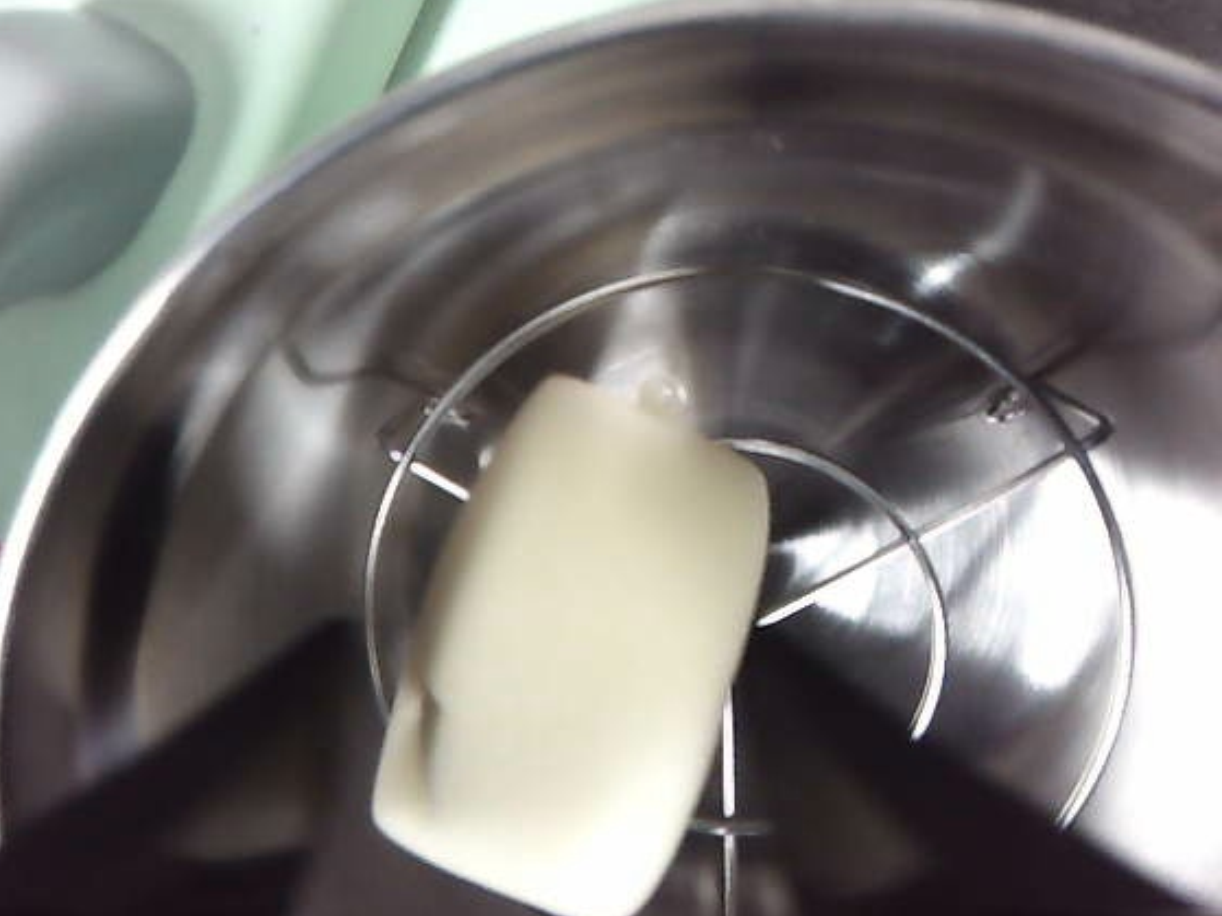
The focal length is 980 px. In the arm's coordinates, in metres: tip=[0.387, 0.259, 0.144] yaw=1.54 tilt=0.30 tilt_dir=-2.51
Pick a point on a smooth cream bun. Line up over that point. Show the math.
Smooth cream bun: at (578, 637)
Where the gripper would land: (547, 649)
Error right in the image ≈ 0.006 m
Error up in the image ≈ 0.008 m
Image right, in the arm's axes = (cos(yaw), sin(yaw)) = (cos(1.54), sin(1.54)) = (0.031, 1.000)
Image up, in the arm's axes = (-sin(yaw), cos(yaw)) = (-1.000, 0.031)
Move = error right × image right + error up × image up = 0.006 × (0.031, 1.000) + 0.008 × (-1.000, 0.031) = (-0.008, 0.006) m
Target = tip + move = (0.387, 0.259) + (-0.008, 0.006) = (0.379, 0.265) m
Distance to move = √((-0.008)² + 0.006²) = 0.010 m
Already lined up (within 0.02 m)? 0.010 < 0.02, so yes
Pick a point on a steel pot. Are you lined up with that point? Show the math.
Steel pot: at (219, 394)
Where the gripper would land: (547, 649)
Error right in the image ≈ -0.032 m
Error up in the image ≈ 0.033 m
Image right, in the arm's axes = (cos(yaw), sin(yaw)) = (cos(1.54), sin(1.54)) = (0.031, 1.000)
Image up, in the arm's axes = (-sin(yaw), cos(yaw)) = (-1.000, 0.031)
Move = error right × image right + error up × image up = -0.032 × (0.031, 1.000) + 0.033 × (-1.000, 0.031) = (-0.034, -0.031) m
Target = tip + move = (0.387, 0.259) + (-0.034, -0.031) = (0.353, 0.228) m
Distance to move = √((-0.034)² + (-0.031)²) = 0.046 m
Lined up (within 0.02 m)? 0.046 ≥ 0.02, so no
